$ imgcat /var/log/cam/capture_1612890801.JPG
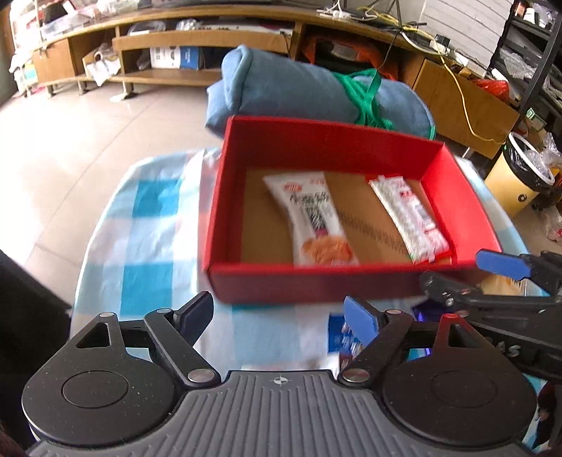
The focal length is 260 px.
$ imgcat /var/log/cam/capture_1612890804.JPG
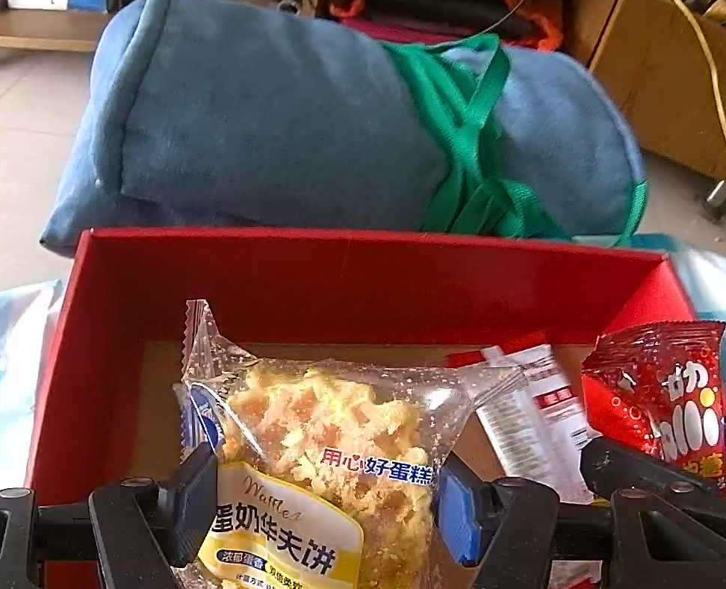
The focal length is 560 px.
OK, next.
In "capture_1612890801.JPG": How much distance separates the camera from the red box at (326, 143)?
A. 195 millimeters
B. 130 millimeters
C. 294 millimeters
C.

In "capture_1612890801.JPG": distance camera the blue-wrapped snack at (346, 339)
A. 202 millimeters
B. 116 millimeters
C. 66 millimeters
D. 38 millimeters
A.

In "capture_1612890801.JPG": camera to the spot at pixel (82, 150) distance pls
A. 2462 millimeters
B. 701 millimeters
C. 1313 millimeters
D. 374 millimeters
B.

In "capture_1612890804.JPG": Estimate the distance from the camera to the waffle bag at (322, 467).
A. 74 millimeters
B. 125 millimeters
B.

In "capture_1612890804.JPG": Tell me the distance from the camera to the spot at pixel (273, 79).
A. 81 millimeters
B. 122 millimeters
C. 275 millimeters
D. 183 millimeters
C.

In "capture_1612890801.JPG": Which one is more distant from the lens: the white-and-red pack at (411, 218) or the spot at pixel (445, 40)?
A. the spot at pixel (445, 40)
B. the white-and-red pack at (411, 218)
A.

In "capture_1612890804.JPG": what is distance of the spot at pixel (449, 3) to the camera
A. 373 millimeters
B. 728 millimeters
B.

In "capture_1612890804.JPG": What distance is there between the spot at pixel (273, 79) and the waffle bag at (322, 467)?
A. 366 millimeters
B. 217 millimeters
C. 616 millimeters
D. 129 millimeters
B.

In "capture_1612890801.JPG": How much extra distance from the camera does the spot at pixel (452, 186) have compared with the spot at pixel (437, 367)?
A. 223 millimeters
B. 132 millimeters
A.

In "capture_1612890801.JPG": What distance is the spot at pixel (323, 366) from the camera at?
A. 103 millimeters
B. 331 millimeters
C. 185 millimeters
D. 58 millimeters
C.

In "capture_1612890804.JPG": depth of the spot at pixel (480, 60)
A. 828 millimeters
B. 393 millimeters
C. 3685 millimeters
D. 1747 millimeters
B.

